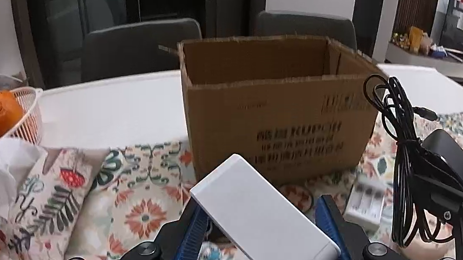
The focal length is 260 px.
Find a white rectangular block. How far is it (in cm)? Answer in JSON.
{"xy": [264, 224], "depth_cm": 8.1}
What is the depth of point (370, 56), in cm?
293.4
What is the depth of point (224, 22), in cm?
155.4
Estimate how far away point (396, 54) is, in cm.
241.9
